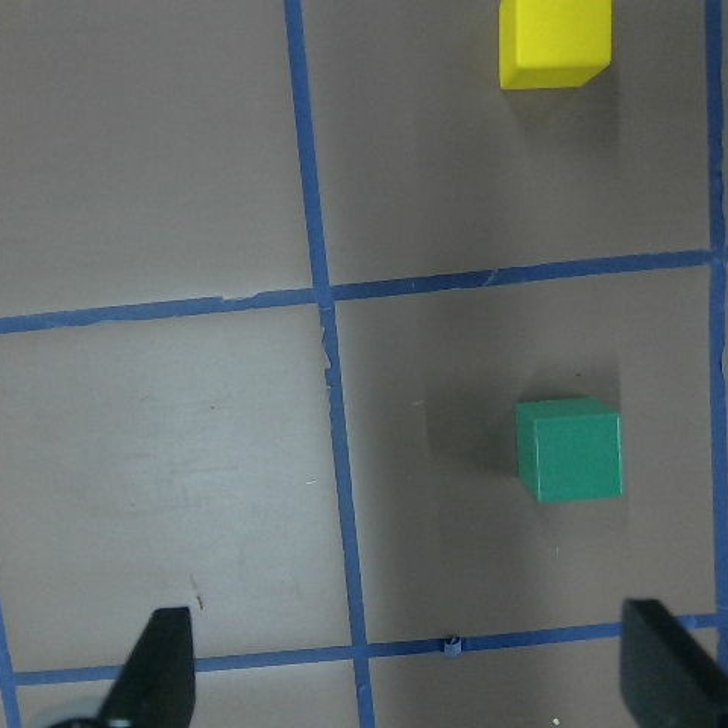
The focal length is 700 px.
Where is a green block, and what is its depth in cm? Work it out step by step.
Position in the image: (571, 443)
Opposite edges: (519, 452), (619, 447)
Size in pixels = sqrt((619 - 519)^2 + (452 - 447)^2) = 100 px
Real size ≈ 5.7 cm
Distance from the camera = focal length * real size / size in pixels = 700 * 5.7 / 100 = 39.9 cm
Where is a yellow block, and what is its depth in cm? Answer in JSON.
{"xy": [557, 41], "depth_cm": 36.6}
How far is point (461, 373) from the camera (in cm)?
44.1
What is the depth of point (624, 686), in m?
0.145
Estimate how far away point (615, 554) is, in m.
0.457
